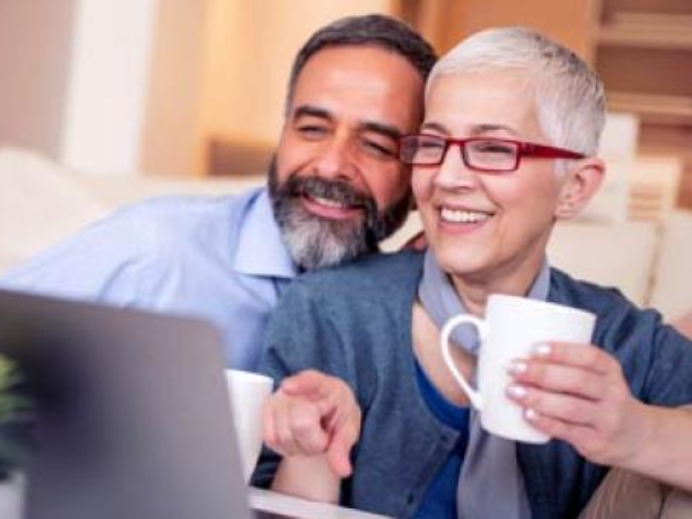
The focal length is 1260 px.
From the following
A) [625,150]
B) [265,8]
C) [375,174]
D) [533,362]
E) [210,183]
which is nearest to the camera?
[533,362]

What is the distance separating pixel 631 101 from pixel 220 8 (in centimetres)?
200

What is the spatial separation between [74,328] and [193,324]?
74 millimetres

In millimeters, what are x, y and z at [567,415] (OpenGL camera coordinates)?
(149, -106, -853)

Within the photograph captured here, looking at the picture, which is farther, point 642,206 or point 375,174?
point 642,206

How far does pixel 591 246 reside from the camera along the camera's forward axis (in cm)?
203

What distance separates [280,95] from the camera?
5.44 meters

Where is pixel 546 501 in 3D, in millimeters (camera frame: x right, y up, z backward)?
(186, -225, -1174)

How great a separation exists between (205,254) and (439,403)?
41 cm

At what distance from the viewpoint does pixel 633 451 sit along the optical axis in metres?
0.90

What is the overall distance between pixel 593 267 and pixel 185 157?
7.78ft

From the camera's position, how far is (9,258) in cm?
240

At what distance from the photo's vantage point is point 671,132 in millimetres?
5603

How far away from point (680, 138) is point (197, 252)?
4469 mm

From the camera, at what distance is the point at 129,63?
3.68 m

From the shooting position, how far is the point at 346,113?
4.65 ft

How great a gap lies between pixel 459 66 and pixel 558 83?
9 cm

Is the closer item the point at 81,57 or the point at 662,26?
the point at 81,57

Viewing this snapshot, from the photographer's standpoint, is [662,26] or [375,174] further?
[662,26]

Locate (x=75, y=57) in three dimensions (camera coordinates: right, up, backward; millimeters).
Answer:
(-798, 597, -3714)

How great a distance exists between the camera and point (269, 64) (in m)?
5.43

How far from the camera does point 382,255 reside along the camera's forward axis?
1369 mm

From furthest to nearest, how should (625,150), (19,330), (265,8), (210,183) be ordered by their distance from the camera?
(265,8) > (625,150) > (210,183) > (19,330)
